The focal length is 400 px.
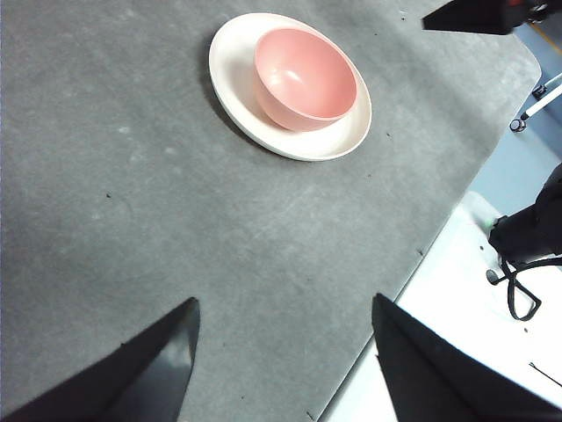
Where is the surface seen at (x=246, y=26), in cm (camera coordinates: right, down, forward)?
(-4.9, -21.7, 47.1)

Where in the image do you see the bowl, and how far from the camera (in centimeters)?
[304,78], 47.9 centimeters

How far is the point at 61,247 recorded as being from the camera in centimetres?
30.5

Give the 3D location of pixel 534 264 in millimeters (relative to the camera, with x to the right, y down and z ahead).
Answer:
(307, 66, 499)

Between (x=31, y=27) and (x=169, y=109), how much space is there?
14.2 centimetres

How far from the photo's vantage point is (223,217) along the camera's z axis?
14.69 inches

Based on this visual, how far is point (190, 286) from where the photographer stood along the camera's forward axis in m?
0.33

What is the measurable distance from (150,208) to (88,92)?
0.13 m

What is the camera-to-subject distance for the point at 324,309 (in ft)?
1.24

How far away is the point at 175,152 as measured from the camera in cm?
38.0

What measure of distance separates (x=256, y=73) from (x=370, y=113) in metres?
0.16

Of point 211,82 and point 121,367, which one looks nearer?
point 121,367

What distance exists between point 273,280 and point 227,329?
0.06 m

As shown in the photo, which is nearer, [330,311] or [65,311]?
[65,311]

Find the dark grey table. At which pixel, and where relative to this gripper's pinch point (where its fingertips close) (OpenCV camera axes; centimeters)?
(132, 193), offset (-13.5, -4.5, 22.2)

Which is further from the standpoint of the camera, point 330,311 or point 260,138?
point 260,138

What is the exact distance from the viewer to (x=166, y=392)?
96mm

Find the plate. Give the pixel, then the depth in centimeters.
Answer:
(230, 71), 45.0 centimeters

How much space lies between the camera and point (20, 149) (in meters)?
0.32

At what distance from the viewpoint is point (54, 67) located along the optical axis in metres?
0.36
